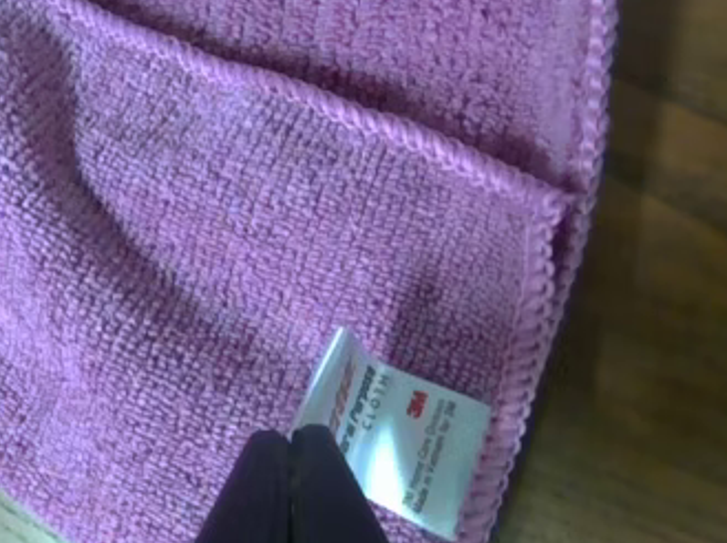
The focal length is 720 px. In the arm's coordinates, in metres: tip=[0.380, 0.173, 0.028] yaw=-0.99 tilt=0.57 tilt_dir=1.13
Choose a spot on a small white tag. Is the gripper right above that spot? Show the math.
Small white tag: at (407, 424)
Spot straight below the gripper: (349, 419)
Offset right in the picture: about 0.014 m
Offset up in the picture: about 0.004 m
Picture right, in the arm's axes = (cos(yaw), sin(yaw)) = (cos(-0.99), sin(-0.99)) = (0.549, -0.836)
Picture up, in the arm's axes = (-sin(yaw), cos(yaw)) = (0.836, 0.549)
Move = offset right * picture right + offset up * picture up = 0.014 * (0.549, -0.836) + 0.004 * (0.836, 0.549) = (0.011, -0.010) m
New position = tip + move = (0.380, 0.173) + (0.011, -0.010) = (0.391, 0.163) m
Distance to move = sqrt(0.011^2 + (-0.010)^2) = 0.015 m
Lined up (within 0.02 m)? 0.015 < 0.02, so yes
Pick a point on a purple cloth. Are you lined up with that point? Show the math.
Purple cloth: at (82, 109)
Spot straight below the gripper: (349, 419)
Offset right in the picture: about -0.046 m
Offset up in the picture: about 0.057 m
Picture right, in the arm's axes = (cos(yaw), sin(yaw)) = (cos(-0.99), sin(-0.99)) = (0.549, -0.836)
Picture up, in the arm's axes = (-sin(yaw), cos(yaw)) = (0.836, 0.549)
Move = offset right * picture right + offset up * picture up = -0.046 * (0.549, -0.836) + 0.057 * (0.836, 0.549) = (0.022, 0.070) m
New position = tip + move = (0.380, 0.173) + (0.022, 0.070) = (0.402, 0.243) m
Distance to move = sqrt(0.022^2 + 0.070^2) = 0.073 m
Lined up (within 0.02 m)? 0.073 >= 0.02, so no
